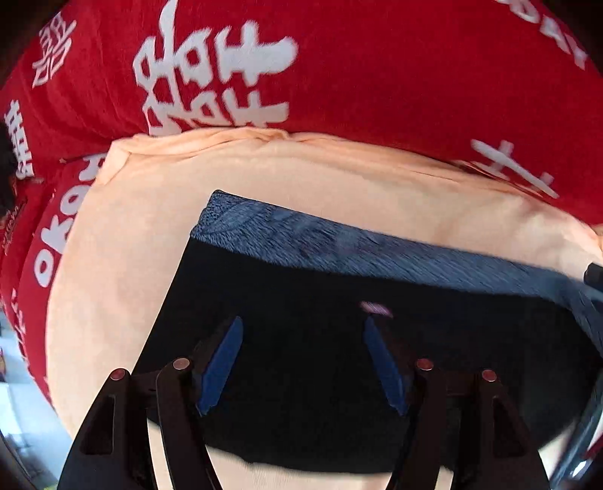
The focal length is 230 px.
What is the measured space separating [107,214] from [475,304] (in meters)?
0.370

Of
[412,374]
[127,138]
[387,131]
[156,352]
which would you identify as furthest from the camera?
[127,138]

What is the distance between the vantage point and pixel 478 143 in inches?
5.31

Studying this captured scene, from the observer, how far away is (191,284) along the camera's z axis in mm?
144

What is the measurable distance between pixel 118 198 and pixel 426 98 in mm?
320

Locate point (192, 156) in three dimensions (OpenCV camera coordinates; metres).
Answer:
(-0.118, -0.108, 0.211)

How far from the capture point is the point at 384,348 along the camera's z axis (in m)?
0.085

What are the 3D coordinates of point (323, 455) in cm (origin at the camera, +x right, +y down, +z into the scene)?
(1.2, 11.2, 9.5)

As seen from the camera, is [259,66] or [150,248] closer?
[259,66]

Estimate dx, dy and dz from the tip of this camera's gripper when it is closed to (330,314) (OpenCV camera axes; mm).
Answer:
(17, 1, 8)

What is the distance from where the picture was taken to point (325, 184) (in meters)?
0.200

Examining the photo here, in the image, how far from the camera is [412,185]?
0.196m

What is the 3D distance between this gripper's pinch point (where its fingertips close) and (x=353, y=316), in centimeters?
3.3

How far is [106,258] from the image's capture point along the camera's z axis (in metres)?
0.175

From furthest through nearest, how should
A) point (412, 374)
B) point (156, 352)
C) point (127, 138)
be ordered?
point (127, 138) → point (156, 352) → point (412, 374)

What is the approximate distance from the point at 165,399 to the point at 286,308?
9.5cm

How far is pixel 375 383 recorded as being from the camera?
0.117 metres

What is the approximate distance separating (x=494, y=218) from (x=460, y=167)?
0.217ft

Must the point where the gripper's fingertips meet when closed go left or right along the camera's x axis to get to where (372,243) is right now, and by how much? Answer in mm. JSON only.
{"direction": "right", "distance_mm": 47}

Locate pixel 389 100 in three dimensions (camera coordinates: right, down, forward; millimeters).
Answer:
(65, -117, 135)

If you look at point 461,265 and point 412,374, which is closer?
point 412,374

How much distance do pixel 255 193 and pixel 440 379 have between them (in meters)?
0.190

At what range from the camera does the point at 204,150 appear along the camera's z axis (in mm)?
211

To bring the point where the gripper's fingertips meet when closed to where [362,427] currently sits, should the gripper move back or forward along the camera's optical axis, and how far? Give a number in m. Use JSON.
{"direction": "back", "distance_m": 0.026}

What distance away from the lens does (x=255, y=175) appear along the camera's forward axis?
20.3 cm

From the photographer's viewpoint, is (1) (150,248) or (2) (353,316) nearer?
(2) (353,316)

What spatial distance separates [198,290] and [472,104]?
24.6cm
